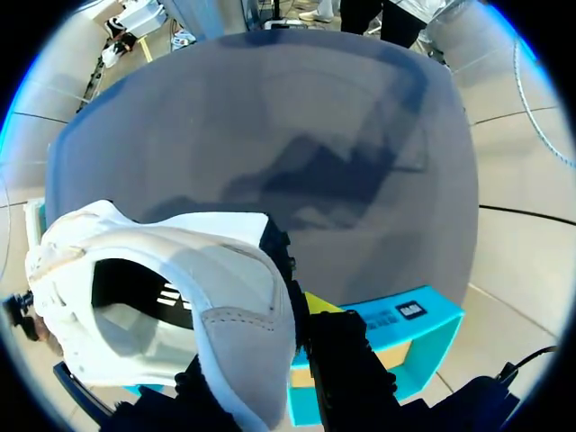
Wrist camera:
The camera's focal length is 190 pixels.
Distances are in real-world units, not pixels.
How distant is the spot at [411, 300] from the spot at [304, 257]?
0.259 metres
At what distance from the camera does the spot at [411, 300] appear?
0.319 metres
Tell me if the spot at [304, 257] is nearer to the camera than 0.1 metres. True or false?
false
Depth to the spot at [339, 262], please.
0.341 metres
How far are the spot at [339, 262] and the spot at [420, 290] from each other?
0.234 metres
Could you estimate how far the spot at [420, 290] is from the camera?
0.346 metres
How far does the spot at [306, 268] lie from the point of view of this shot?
0.341 metres
